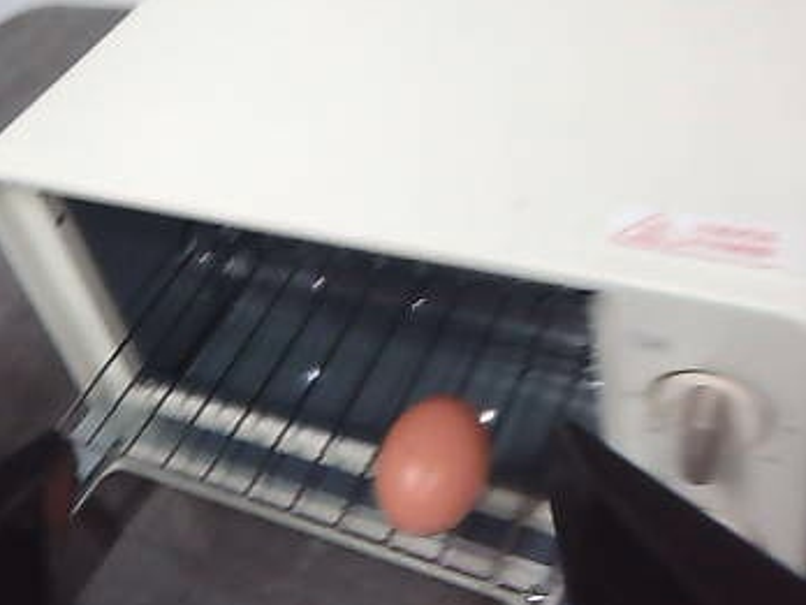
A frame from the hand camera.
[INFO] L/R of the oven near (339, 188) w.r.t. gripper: Right.
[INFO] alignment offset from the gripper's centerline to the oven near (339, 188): Right 1.2 cm, then down 6.4 cm.
